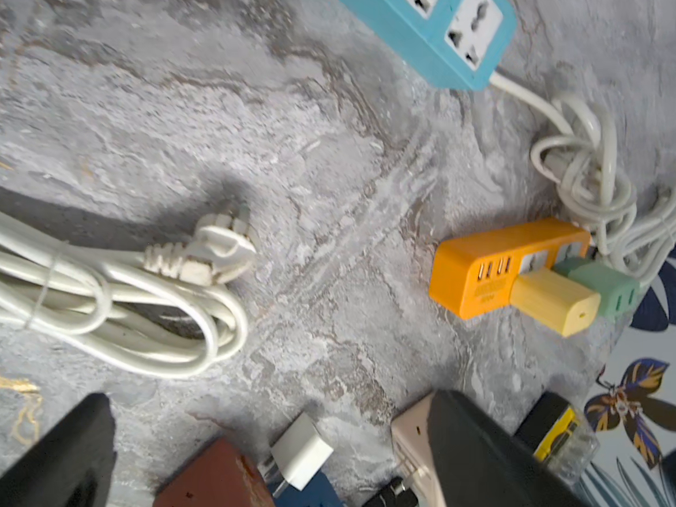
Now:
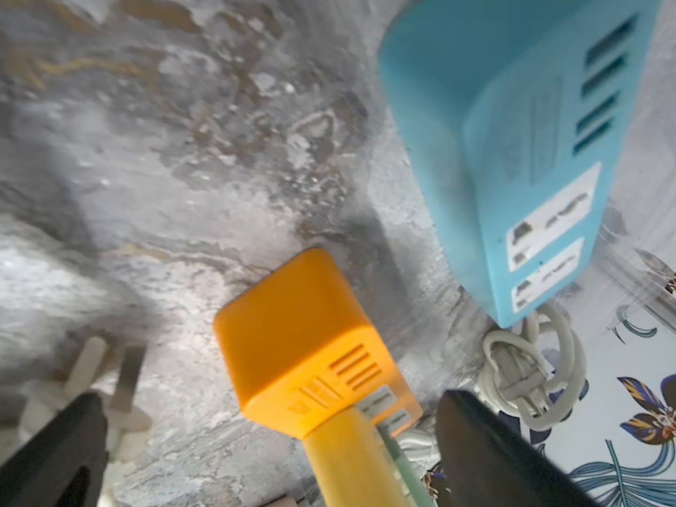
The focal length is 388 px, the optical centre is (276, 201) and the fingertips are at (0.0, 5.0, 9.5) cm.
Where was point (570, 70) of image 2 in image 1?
out of view
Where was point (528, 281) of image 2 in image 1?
[454, 30]
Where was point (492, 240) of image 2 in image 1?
out of view
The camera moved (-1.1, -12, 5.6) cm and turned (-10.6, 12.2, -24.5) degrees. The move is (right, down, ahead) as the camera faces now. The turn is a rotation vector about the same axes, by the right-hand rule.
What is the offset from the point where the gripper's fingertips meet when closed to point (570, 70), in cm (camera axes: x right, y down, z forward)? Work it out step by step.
In image 1: out of view, so can't triangulate
Depth by eye ≈ 8.2 cm
Right of the camera ≈ 6.2 cm
Down from the camera ≈ -2.6 cm
Offset = (right, down, depth) - fingertips = (6.2, -2.6, 8.2) - (0.0, 5.0, 9.5) = (6.2, -7.6, -1.3) cm
Between the fingers? no
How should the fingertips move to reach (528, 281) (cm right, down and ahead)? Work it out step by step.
In image 1: (454, 30)
Lens distortion: small
Corrected for the turn = (454, 30) rotated by (10.6, -12.2, 24.5) degrees = (441, 34)
Disparity in y = 34 - 281 = -247 px
Pixels from centre = 34 - 201 = -167 px
Depth = (focal length · move down - pixels from centre · move ahead) / disparity = (388 · (-12) - (-167) · 5.6) / (-247) = (-4656 - (-935.2)) / (-247) = -3720.8 / (-247) = 15.1 cm
Right of the camera ≈ 9.8 cm
Down from the camera ≈ 2.9 cm
Offset = (right, down, depth) - fingertips = (9.8, 2.9, 15.1) - (0.0, 5.0, 9.5) = (9.8, -2.1, 5.6) cm
Between the fingers? no
